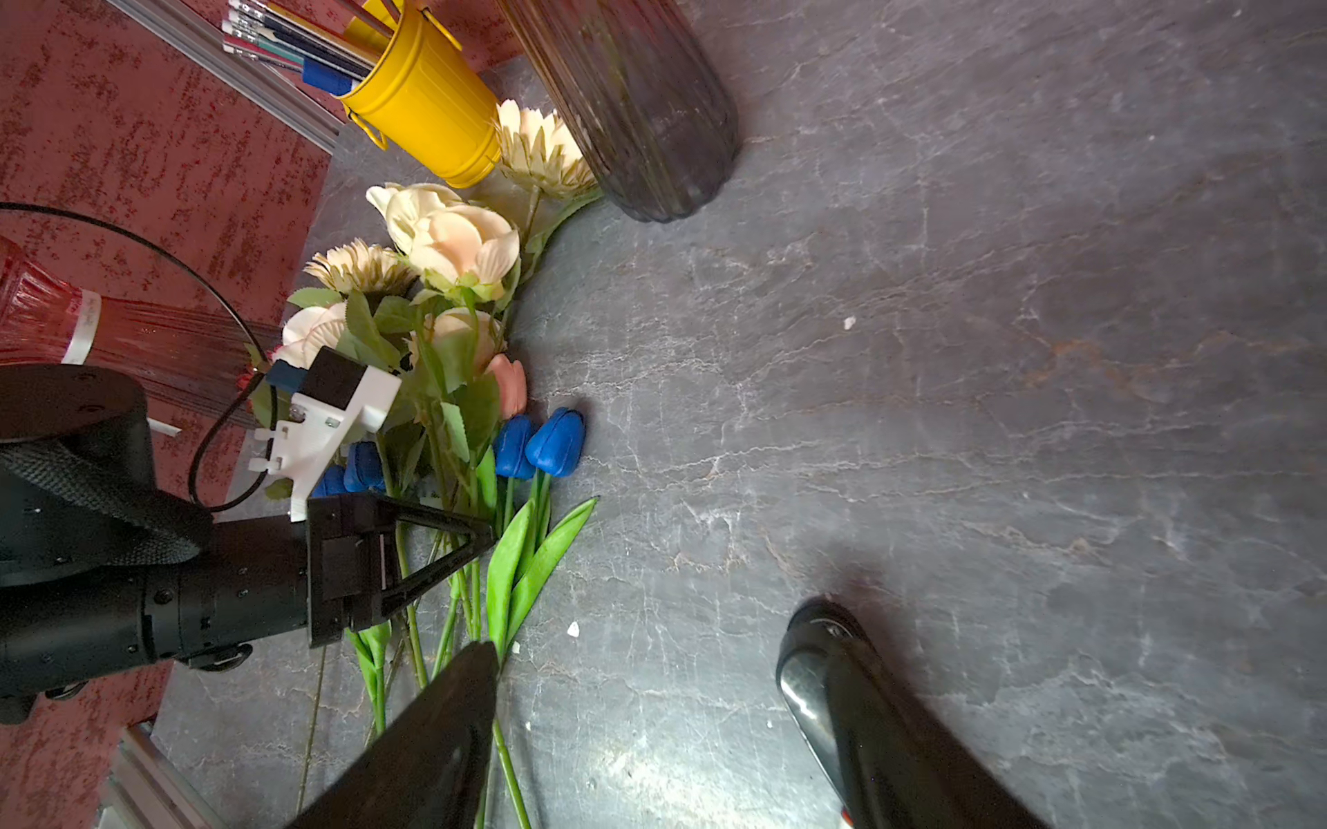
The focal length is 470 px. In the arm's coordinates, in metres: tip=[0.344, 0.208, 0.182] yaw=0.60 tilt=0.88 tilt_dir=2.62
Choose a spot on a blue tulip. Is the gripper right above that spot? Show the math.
Blue tulip: at (555, 444)
Going straight down, the gripper lands at: (809, 610)
Gap right in the image ≈ -0.147 m
Gap up in the image ≈ 0.088 m
Image right, in the arm's axes = (cos(yaw), sin(yaw)) = (cos(0.60), sin(0.60)) = (0.825, 0.565)
Image up, in the arm's axes = (-sin(yaw), cos(yaw)) = (-0.565, 0.825)
Move = gap right · image right + gap up · image up = -0.147 · (0.825, 0.565) + 0.088 · (-0.565, 0.825) = (-0.171, -0.010) m
Goal = tip + move = (0.344, 0.208) + (-0.171, -0.010) = (0.173, 0.198) m
Distance to move = √((-0.171)² + (-0.010)²) = 0.171 m
Lined up (within 0.02 m)? 0.171 ≥ 0.02, so no
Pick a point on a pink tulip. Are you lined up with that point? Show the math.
Pink tulip: at (509, 372)
Going straight down, the gripper lands at: (809, 610)
Gap right in the image ≈ -0.198 m
Gap up in the image ≈ 0.145 m
Image right, in the arm's axes = (cos(yaw), sin(yaw)) = (cos(0.60), sin(0.60)) = (0.825, 0.565)
Image up, in the arm's axes = (-sin(yaw), cos(yaw)) = (-0.565, 0.825)
Move = gap right · image right + gap up · image up = -0.198 · (0.825, 0.565) + 0.145 · (-0.565, 0.825) = (-0.245, 0.008) m
Goal = tip + move = (0.344, 0.208) + (-0.245, 0.008) = (0.099, 0.216) m
Distance to move = √((-0.245)² + 0.008²) = 0.245 m
Lined up (within 0.02 m)? 0.245 ≥ 0.02, so no
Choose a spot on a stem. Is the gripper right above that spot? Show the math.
Stem: at (504, 755)
Going straight down, the gripper lands at: (809, 610)
Gap right in the image ≈ -0.195 m
Gap up in the image ≈ -0.088 m
Image right, in the arm's axes = (cos(yaw), sin(yaw)) = (cos(0.60), sin(0.60)) = (0.825, 0.565)
Image up, in the arm's axes = (-sin(yaw), cos(yaw)) = (-0.565, 0.825)
Move = gap right · image right + gap up · image up = -0.195 · (0.825, 0.565) + (-0.088) · (-0.565, 0.825) = (-0.111, -0.183) m
Goal = tip + move = (0.344, 0.208) + (-0.111, -0.183) = (0.233, 0.025) m
Distance to move = √((-0.111)² + (-0.183)²) = 0.214 m
Lined up (within 0.02 m)? 0.214 ≥ 0.02, so no
